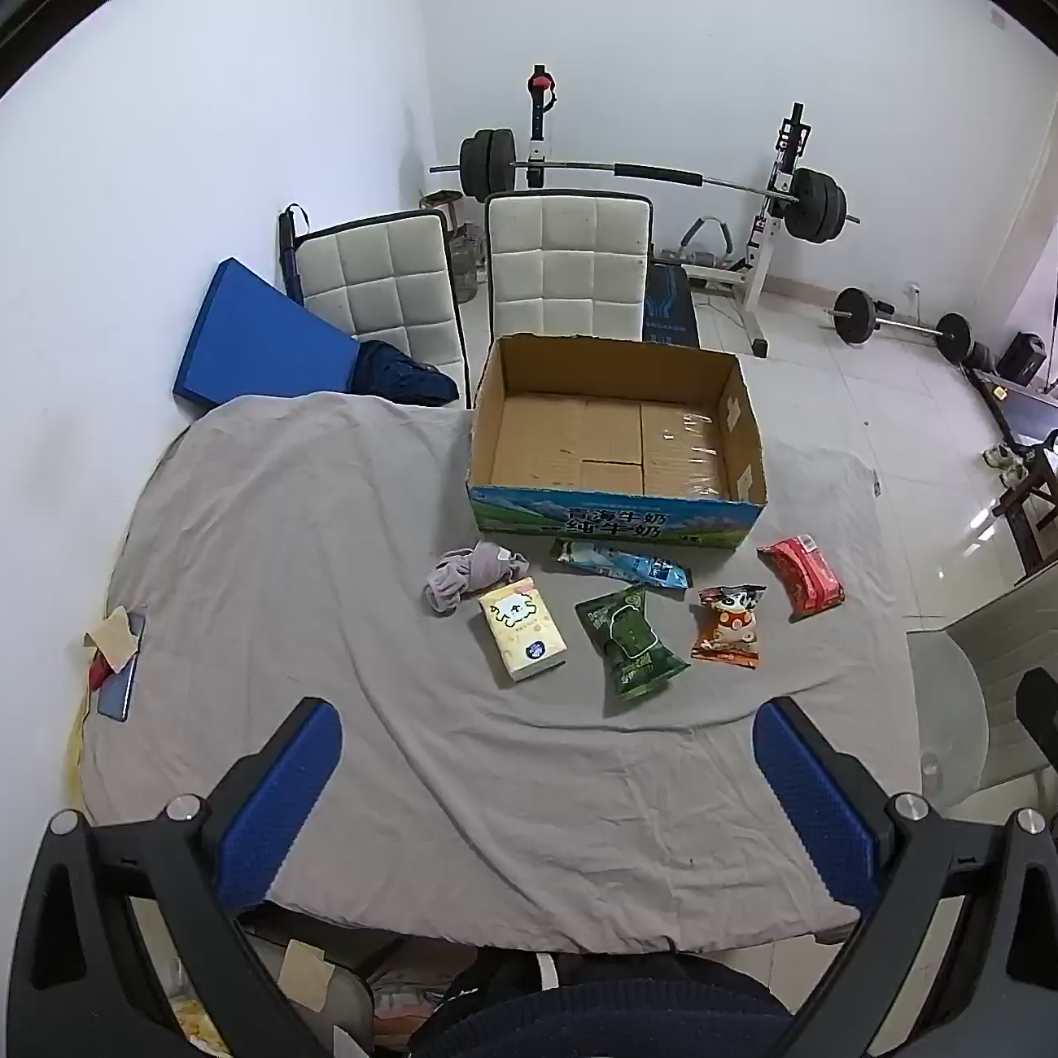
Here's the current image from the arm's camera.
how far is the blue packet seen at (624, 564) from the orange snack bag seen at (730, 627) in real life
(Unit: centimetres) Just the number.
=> 14.0
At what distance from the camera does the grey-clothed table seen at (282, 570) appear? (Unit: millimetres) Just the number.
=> 562
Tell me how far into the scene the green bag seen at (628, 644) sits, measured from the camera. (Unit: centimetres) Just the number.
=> 50.3
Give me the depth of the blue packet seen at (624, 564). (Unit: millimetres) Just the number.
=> 565
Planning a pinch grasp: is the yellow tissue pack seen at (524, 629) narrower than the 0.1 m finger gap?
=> yes
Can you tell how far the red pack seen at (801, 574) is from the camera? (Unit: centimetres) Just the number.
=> 55.0
